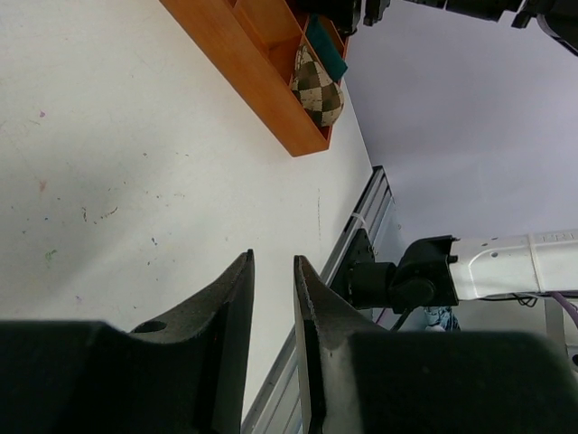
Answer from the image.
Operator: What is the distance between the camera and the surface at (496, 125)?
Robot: 57.8 cm
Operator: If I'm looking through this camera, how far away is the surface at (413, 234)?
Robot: 76.7 cm
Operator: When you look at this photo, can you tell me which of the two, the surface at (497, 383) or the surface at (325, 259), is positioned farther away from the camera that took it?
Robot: the surface at (325, 259)
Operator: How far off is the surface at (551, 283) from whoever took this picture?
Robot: 35.8 cm
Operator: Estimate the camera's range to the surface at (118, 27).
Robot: 24.7 cm
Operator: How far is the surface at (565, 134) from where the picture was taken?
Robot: 54.5 cm
